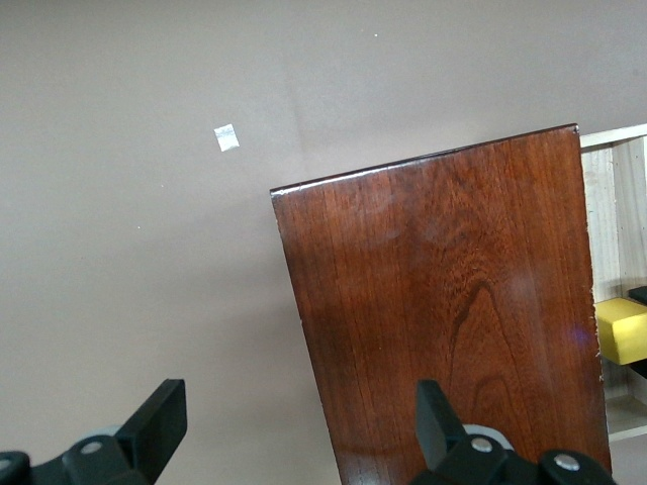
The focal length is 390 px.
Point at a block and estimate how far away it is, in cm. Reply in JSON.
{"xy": [623, 331], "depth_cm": 39.4}
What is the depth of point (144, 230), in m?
0.518
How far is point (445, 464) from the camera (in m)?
0.101
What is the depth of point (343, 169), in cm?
51.9
